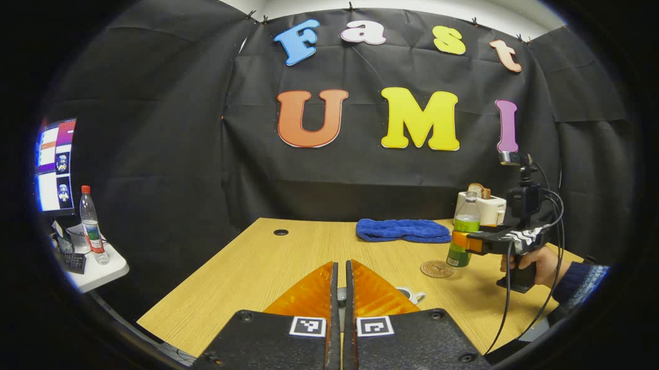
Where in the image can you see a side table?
(98,268)

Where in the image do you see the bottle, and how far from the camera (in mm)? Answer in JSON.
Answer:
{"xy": [463, 232], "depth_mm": 321}

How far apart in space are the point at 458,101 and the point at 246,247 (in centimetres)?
104.4

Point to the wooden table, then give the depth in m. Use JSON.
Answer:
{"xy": [265, 265], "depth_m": 0.457}

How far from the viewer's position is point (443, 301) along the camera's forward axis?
0.289 m

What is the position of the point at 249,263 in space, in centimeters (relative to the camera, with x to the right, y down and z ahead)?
(-20.9, 23.2, 45.6)

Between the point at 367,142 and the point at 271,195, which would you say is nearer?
the point at 367,142

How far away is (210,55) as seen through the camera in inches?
25.06

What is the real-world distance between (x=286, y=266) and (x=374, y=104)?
747 mm

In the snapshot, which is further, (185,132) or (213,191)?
(213,191)

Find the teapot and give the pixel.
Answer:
[408, 295]

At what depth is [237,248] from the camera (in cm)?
53.7

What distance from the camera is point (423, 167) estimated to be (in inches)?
29.04

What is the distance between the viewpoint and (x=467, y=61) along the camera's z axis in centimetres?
62.9

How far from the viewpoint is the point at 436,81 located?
0.690 m

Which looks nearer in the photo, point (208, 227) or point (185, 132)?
point (185, 132)

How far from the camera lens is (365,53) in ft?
2.411

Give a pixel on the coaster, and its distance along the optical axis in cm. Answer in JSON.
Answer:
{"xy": [436, 269], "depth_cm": 41.5}

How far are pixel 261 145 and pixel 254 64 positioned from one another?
508 mm

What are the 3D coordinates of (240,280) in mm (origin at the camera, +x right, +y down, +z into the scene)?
(-201, 244, 372)

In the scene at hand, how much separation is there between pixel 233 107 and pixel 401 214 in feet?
3.049

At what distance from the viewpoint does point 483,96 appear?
0.639 metres
